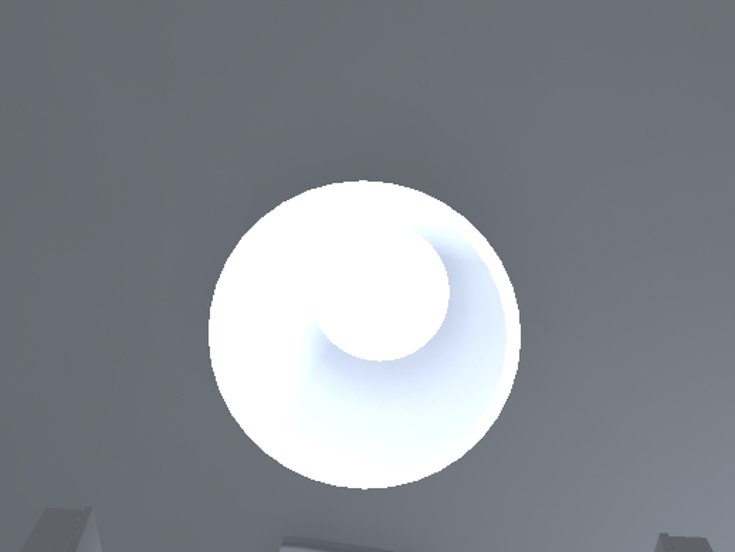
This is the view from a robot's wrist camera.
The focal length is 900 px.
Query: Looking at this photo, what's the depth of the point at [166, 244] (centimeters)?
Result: 27.5 centimeters.
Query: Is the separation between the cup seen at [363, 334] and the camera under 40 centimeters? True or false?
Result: True.
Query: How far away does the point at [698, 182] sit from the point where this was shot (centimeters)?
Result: 26.4 centimeters.
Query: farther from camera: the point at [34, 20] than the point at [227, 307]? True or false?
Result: True.
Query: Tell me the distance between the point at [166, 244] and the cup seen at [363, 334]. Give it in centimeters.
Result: 6.6 centimeters.
